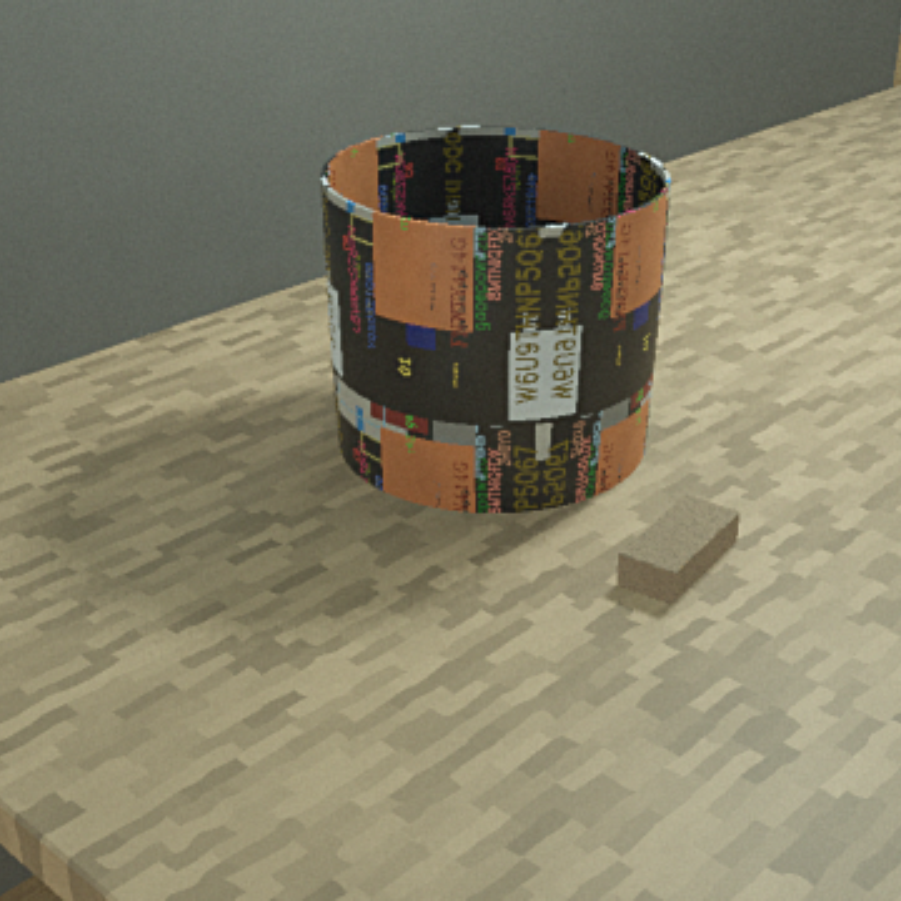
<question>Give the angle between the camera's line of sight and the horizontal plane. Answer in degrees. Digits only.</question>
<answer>28</answer>
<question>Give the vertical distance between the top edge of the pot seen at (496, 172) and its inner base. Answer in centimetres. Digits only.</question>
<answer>17.9</answer>
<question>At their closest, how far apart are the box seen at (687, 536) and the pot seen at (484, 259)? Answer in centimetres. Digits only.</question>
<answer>5.8</answer>
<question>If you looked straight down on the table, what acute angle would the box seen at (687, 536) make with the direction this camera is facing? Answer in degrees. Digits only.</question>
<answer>36</answer>
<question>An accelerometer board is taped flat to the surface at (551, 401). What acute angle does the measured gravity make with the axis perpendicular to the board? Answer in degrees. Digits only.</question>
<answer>88</answer>
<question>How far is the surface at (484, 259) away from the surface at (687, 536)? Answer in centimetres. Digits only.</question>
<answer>19.3</answer>
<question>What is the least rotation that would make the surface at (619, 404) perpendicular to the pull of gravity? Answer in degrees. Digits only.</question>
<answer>88</answer>
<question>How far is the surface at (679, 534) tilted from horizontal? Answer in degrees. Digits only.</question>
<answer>0</answer>
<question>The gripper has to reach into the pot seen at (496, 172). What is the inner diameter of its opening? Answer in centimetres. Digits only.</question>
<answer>20.8</answer>
